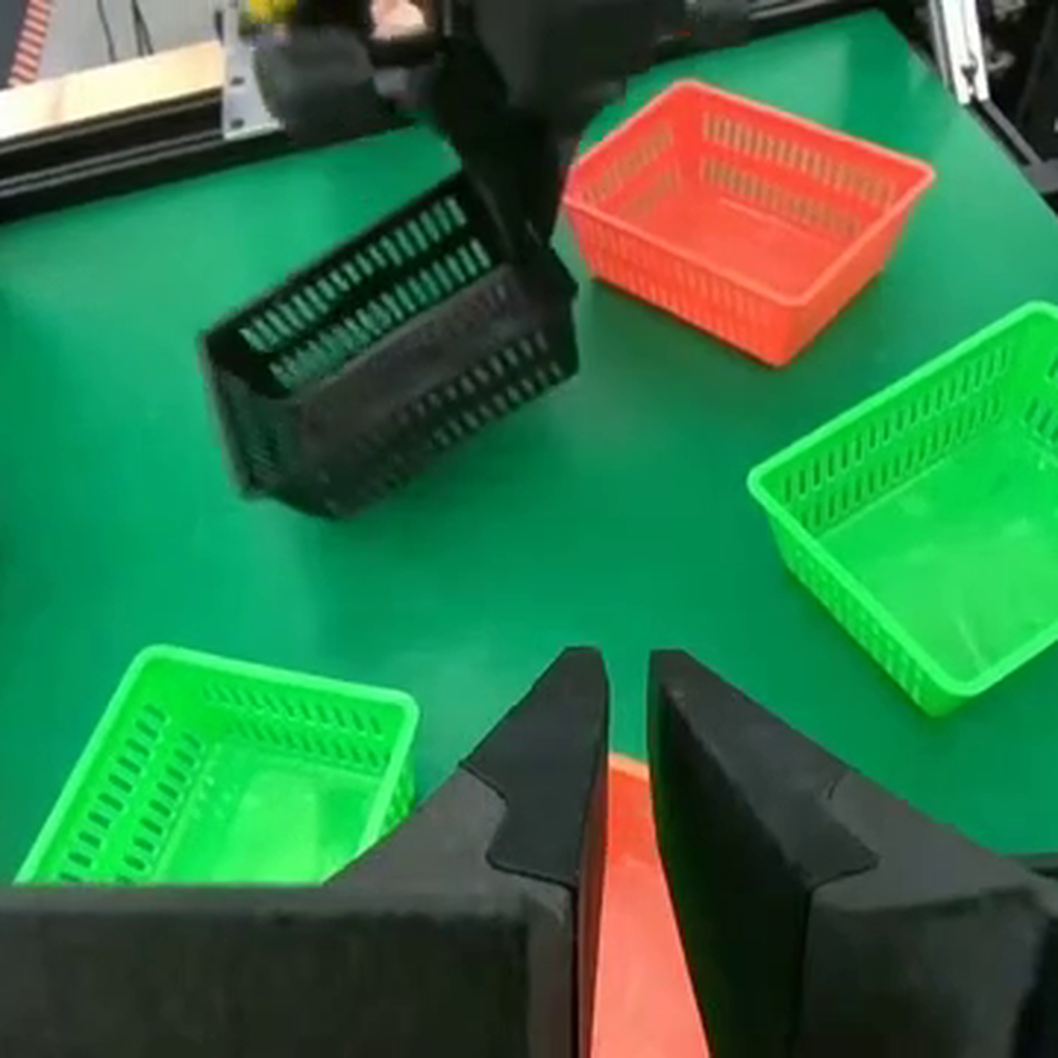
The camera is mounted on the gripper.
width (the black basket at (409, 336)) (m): 0.10
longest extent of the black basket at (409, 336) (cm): 16
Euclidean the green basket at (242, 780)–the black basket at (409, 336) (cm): 20
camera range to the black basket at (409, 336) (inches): 17
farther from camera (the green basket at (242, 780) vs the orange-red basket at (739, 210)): orange-red basket
